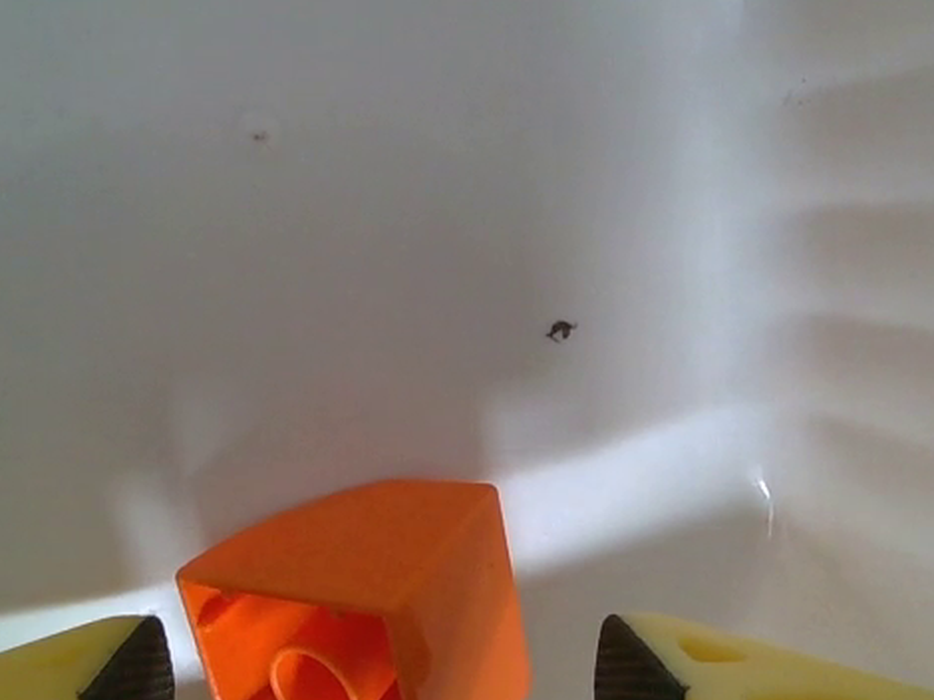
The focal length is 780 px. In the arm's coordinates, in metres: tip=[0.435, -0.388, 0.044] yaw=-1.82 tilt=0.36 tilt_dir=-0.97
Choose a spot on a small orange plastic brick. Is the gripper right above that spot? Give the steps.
Small orange plastic brick: at (354, 621)
Spot straight below the gripper: (383, 652)
Gap right in the image ~ -0.005 m
Gap up in the image ~ 0.006 m
Image right, in the arm's axes = (cos(yaw), sin(yaw)) = (cos(-1.82), sin(-1.82)) = (-0.247, -0.969)
Image up, in the arm's axes = (-sin(yaw), cos(yaw)) = (0.969, -0.247)
Move = gap right * image right + gap up * image up = -0.005 * (-0.247, -0.969) + 0.006 * (0.969, -0.247) = (0.007, 0.003) m
New position = tip + move = (0.435, -0.388) + (0.007, 0.003) = (0.442, -0.385) m
Distance to move = sqrt(0.007**2 + 0.003**2) = 0.008 m
Lined up (within 0.02 m)? 0.008 < 0.02, so yes
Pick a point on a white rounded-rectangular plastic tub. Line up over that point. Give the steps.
White rounded-rectangular plastic tub: at (159, 217)
Spot straight below the gripper: (383, 652)
Gap right in the image ~ -0.024 m
Gap up in the image ~ 0.052 m
Image right, in the arm's axes = (cos(yaw), sin(yaw)) = (cos(-1.82), sin(-1.82)) = (-0.247, -0.969)
Image up, in the arm's axes = (-sin(yaw), cos(yaw)) = (0.969, -0.247)
Move = gap right * image right + gap up * image up = -0.024 * (-0.247, -0.969) + 0.052 * (0.969, -0.247) = (0.056, 0.010) m
New position = tip + move = (0.435, -0.388) + (0.056, 0.010) = (0.491, -0.378) m
Distance to move = sqrt(0.056**2 + 0.010**2) = 0.057 m
Lined up before moving (within 0.02 m)? 0.057 >= 0.02, so no
